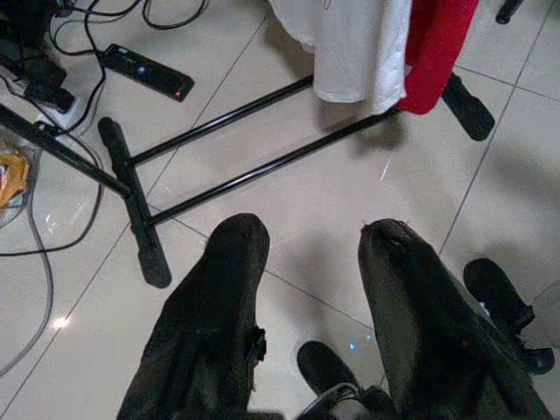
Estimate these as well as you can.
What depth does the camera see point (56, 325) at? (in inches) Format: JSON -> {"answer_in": 26.9}
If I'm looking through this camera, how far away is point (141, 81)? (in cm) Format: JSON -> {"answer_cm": 80.3}
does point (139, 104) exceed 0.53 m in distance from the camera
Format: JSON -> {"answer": true}
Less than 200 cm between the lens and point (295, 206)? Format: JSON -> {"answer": true}
